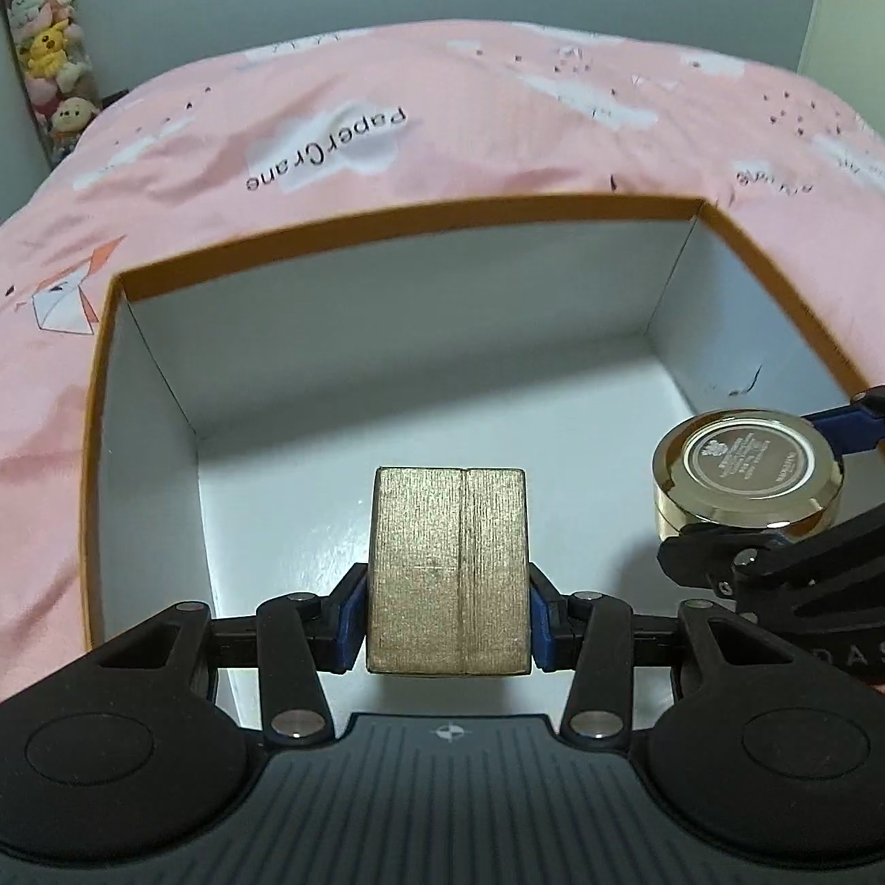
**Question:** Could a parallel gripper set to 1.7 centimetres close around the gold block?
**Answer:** No

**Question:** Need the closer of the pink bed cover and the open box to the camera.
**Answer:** The open box

